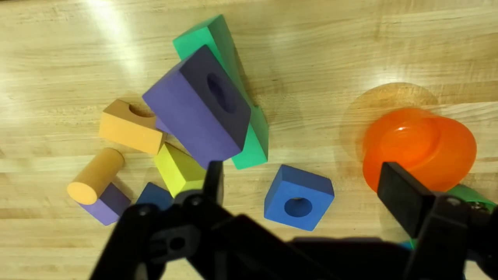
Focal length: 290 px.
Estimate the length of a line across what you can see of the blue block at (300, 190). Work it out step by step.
Physical size ≈ 8.4 cm
Edges: (290, 225), (307, 172)
Apparent size = √((307 − 290)² + (225 − 172)²) = 56 px
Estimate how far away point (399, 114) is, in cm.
33.5
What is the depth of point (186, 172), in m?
0.381
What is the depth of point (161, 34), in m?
0.324
